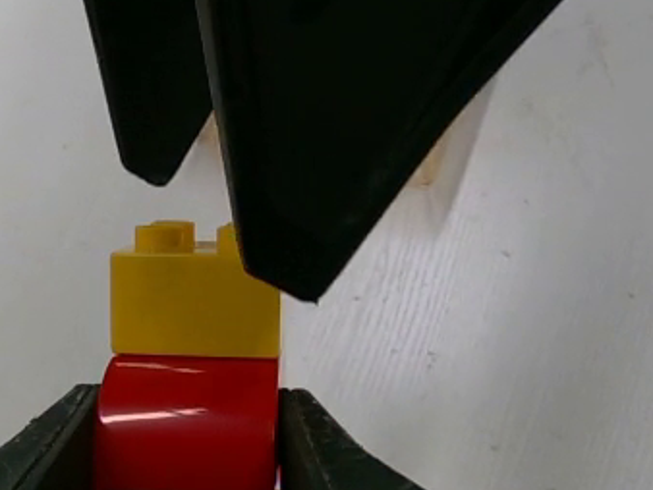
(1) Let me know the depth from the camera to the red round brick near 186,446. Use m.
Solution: 0.123 meters
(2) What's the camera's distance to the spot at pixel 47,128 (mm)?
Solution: 509 millimeters
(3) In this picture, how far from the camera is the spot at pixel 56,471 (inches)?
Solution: 3.8 inches
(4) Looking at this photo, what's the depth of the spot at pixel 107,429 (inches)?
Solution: 4.8 inches
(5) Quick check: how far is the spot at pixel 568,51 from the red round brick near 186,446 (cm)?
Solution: 40.9 centimeters
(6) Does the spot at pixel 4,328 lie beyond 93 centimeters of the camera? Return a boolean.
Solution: false
